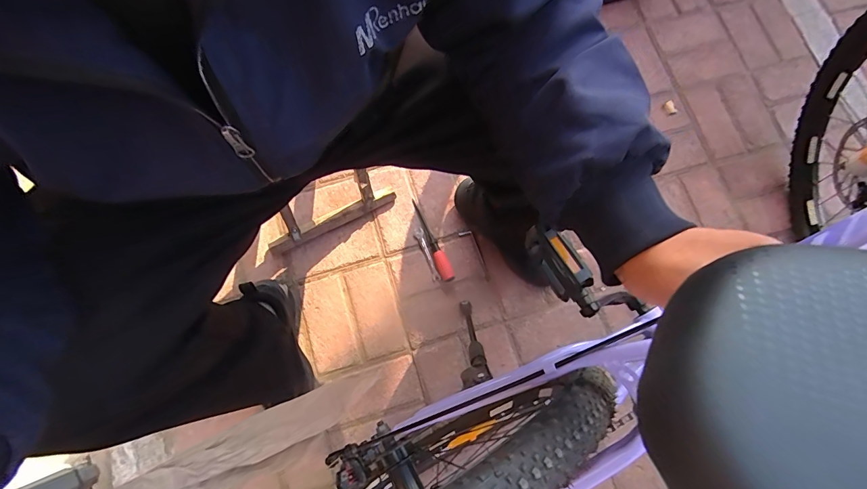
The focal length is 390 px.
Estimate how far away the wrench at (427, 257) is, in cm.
87.4
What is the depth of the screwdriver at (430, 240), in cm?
87.0
